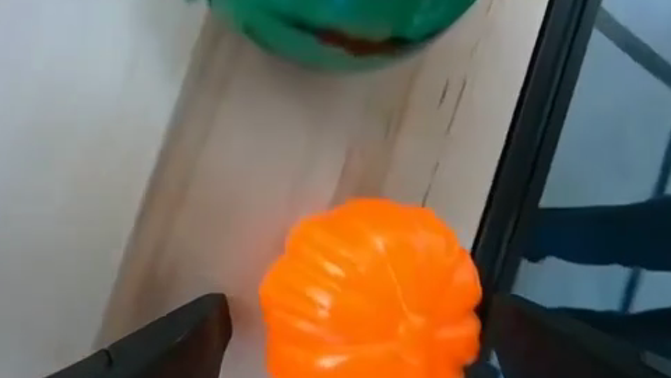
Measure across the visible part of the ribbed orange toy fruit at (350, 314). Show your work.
Physical size: about 4.5 cm
Endpoints: (264, 314), (474, 314)
Apparent size = 474 - 264 = 210 px
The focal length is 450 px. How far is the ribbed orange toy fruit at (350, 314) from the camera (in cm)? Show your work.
Distance from the camera = focal length * physical size / apparent size = 450 * 4.5 / 210 = 9.6 cm
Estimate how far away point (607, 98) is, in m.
1.00
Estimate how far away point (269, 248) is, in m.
0.11
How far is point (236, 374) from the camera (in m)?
0.10
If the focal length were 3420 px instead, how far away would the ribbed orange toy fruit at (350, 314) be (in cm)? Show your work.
Distance from the camera = focal length * physical size / apparent size = 3420 * 4.5 / 210 = 73.3 cm
